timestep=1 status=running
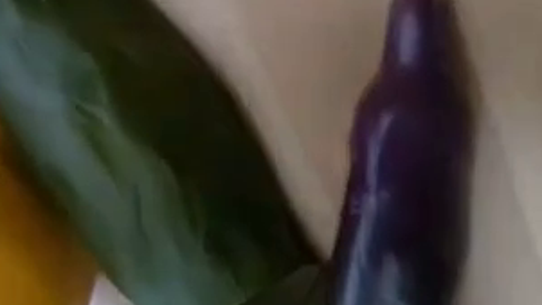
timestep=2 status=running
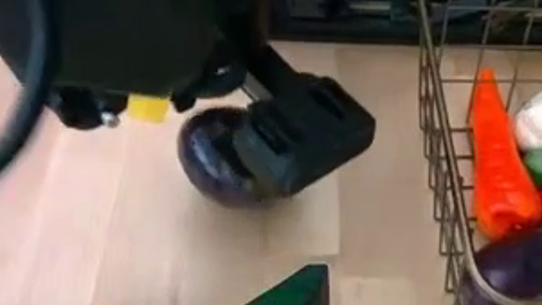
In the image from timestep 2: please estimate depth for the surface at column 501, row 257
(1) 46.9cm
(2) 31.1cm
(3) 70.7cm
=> (2) 31.1cm
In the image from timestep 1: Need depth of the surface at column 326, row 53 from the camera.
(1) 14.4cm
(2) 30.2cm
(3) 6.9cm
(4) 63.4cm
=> (1) 14.4cm
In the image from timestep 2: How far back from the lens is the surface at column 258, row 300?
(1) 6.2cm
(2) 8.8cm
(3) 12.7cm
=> (2) 8.8cm
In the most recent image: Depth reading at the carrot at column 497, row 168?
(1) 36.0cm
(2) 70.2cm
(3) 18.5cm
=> (1) 36.0cm
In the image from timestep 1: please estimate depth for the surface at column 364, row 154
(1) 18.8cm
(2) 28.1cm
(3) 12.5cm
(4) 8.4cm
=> (3) 12.5cm
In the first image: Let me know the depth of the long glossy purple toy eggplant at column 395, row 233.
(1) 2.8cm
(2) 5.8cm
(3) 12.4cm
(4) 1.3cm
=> (3) 12.4cm
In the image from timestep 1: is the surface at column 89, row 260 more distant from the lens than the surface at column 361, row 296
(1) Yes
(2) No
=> (1) Yes
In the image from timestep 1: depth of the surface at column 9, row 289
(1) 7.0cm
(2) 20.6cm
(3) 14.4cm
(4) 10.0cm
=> (3) 14.4cm
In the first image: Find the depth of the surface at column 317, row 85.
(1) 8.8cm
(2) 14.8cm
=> (2) 14.8cm
